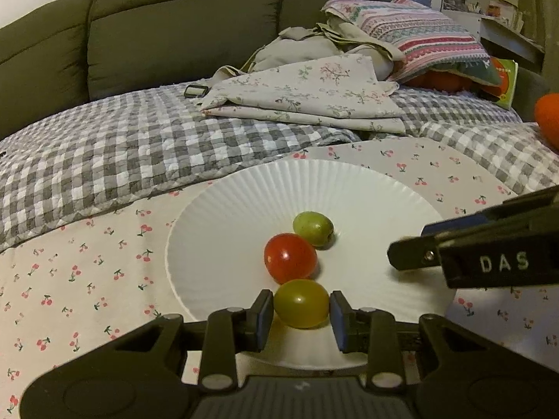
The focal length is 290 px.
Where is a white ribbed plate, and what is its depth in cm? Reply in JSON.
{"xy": [218, 240], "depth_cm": 21.9}
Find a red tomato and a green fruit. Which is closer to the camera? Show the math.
Red tomato: at (291, 258), depth ~ 19.8 cm
Green fruit: at (313, 226), depth ~ 23.2 cm
Depths: 19.8 < 23.2
Closer to the camera: red tomato
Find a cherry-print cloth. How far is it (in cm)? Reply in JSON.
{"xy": [87, 282], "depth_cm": 20.4}
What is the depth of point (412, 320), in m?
0.16
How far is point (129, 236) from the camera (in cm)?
24.9
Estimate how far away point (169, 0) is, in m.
0.56
